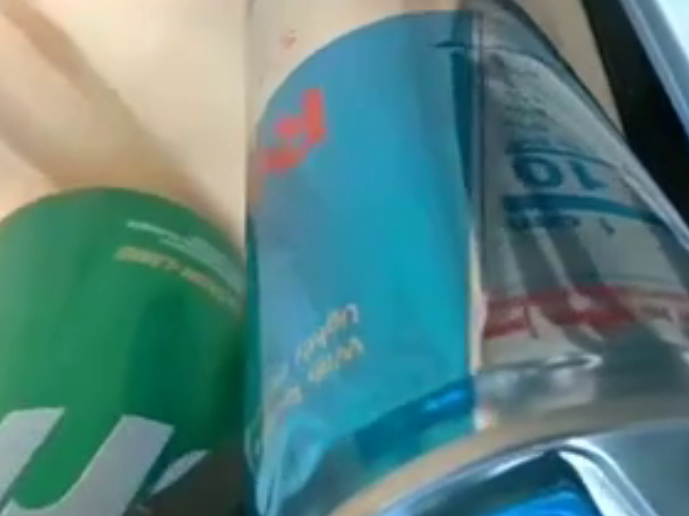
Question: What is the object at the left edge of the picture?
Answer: A green cylindrical container with white lettering

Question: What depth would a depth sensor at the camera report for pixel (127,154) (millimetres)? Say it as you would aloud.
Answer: one hundred eighty-six millimetres

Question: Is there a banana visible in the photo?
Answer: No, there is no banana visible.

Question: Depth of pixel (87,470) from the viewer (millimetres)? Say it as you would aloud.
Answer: one hundred thirty-one millimetres

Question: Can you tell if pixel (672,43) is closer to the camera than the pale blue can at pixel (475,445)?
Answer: no

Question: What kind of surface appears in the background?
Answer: A plain beige surface

